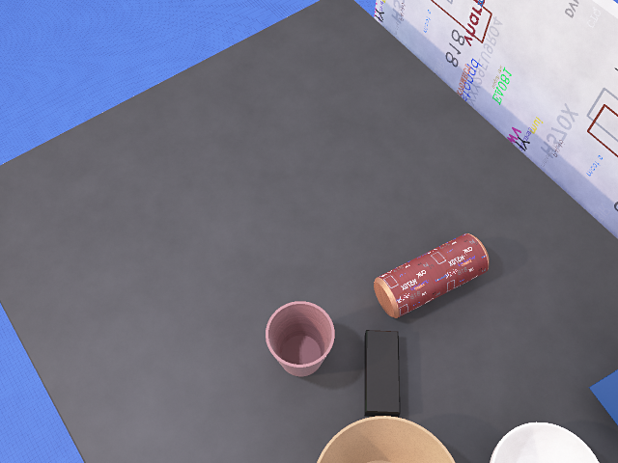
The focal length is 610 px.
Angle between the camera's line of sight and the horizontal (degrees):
61
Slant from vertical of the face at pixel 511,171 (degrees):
90
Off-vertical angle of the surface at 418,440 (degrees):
25
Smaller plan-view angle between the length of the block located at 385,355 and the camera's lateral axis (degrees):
87
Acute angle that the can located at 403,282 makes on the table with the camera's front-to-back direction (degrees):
63
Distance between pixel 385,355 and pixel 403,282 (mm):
85
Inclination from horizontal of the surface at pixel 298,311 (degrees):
81
